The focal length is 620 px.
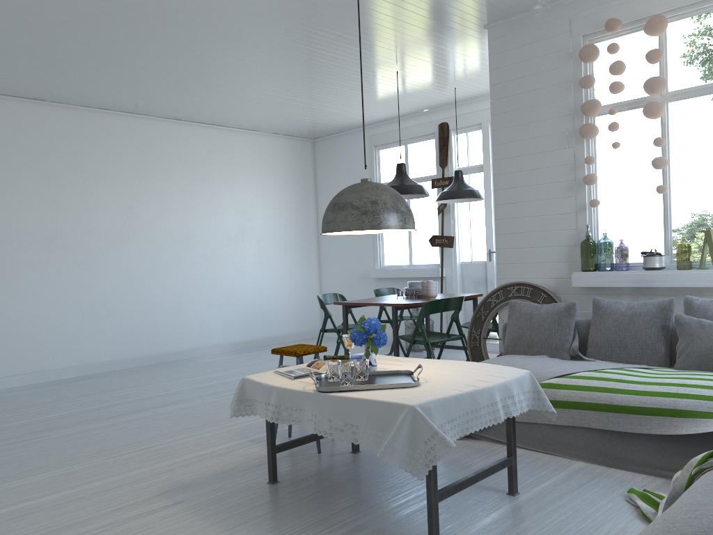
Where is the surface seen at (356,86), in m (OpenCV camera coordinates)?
(0.00, -2.51, 8.05)

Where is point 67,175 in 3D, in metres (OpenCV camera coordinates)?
(-3.89, -1.39, 8.31)

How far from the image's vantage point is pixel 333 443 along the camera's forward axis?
481 centimetres

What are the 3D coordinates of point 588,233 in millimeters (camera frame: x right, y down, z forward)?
(2029, -400, 5411)

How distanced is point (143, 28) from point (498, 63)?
3.42m

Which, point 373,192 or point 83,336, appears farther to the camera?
point 83,336

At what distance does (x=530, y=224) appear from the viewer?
592cm

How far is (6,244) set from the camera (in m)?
7.77

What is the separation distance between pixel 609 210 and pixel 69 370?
6961 mm

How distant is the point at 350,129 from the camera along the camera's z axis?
10.7 metres

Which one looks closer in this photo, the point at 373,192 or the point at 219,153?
the point at 373,192

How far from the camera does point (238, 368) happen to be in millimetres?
8455

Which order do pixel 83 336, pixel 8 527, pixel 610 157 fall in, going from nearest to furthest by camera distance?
pixel 8 527 < pixel 610 157 < pixel 83 336

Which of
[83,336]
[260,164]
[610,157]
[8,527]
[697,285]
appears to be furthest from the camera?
[260,164]

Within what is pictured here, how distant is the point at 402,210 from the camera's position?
11.9 ft

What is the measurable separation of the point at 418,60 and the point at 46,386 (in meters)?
6.04

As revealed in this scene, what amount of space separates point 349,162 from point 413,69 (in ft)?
11.6

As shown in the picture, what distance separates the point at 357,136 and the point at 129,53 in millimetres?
4868

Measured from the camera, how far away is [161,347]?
9.26 metres

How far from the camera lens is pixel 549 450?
4302 millimetres

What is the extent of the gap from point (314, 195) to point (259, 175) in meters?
1.28

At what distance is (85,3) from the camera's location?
205 inches

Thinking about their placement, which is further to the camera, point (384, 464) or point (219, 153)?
point (219, 153)
